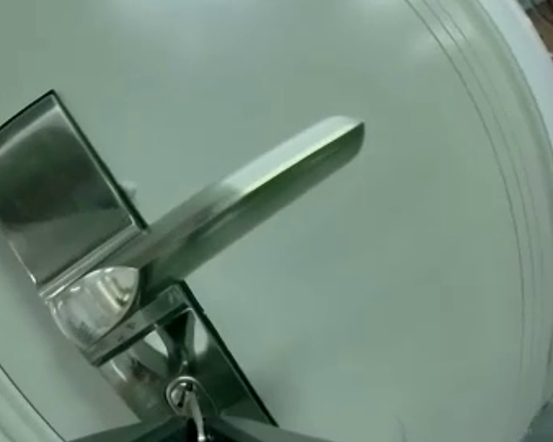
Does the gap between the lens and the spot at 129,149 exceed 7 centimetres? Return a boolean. true
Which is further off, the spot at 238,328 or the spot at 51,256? the spot at 238,328
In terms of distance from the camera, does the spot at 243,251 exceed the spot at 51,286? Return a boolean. true
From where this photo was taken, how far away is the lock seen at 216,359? 11.7 centimetres
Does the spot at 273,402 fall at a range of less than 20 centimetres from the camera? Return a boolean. true
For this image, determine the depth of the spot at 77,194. 9.8 centimetres
